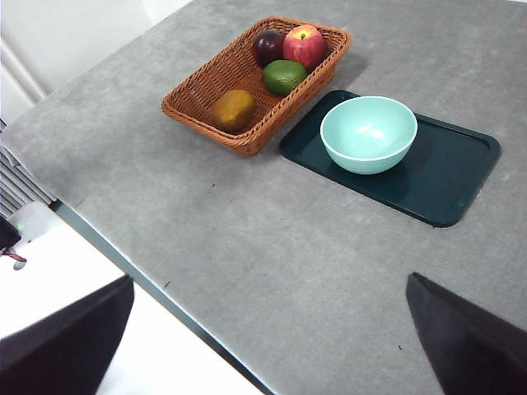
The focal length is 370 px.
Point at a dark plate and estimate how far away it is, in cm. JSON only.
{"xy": [453, 176], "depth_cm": 47.2}
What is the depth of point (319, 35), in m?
0.602
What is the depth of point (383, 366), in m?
0.359
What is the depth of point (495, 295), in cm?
37.9
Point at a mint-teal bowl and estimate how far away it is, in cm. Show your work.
Location: (368, 134)
Opposite edges: (328, 154), (412, 112)
Span in the image = √((412 − 328)² + (154 − 112)²) = 94 px
Real span ≈ 12.2 cm
Depth = focal length × real span / span in the image = 370 × 12.2 / 94 = 48.0 cm
